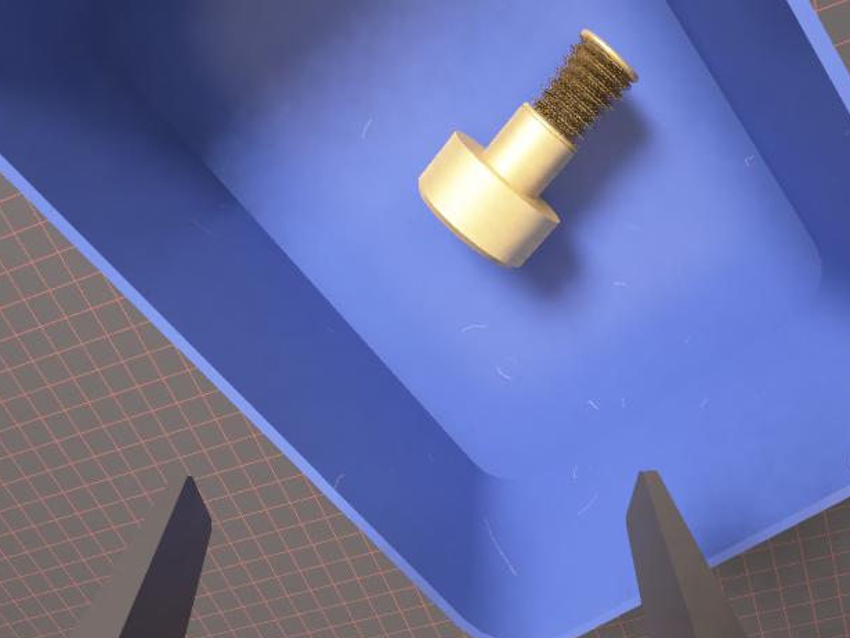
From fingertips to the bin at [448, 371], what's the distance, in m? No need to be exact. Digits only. 0.12
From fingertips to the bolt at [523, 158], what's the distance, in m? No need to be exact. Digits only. 0.10
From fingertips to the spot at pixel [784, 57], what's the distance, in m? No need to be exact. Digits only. 0.11
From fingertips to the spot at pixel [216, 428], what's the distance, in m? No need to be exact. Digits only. 0.16
